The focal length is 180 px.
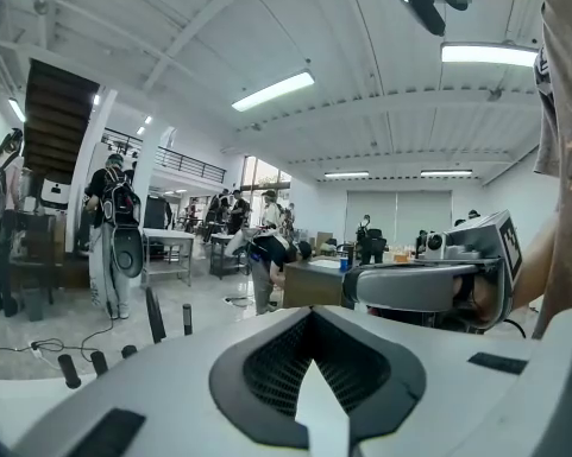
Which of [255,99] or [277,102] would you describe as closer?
[255,99]

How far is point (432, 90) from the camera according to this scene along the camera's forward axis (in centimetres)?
133.9

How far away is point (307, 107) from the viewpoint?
2.30 meters

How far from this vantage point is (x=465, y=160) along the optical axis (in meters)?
2.37

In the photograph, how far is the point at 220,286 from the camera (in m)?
2.82

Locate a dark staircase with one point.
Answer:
[57,116]

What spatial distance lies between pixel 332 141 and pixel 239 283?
3.21 meters

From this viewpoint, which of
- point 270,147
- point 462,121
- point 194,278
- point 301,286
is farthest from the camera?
point 270,147

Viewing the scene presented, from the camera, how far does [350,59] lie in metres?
1.32

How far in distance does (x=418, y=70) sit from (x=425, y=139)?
167.6 centimetres

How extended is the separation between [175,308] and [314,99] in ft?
10.49

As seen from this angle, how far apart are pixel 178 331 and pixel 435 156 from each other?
16.069 feet

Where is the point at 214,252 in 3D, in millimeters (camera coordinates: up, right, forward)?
(-444, -1315, 3270)

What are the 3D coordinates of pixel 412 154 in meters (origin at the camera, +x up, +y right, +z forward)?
(1.542, 2.618, 2.993)

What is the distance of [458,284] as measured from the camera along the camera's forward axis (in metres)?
0.09

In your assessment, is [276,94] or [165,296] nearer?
[276,94]

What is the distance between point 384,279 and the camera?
10.8 centimetres

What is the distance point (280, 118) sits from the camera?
2.68 m
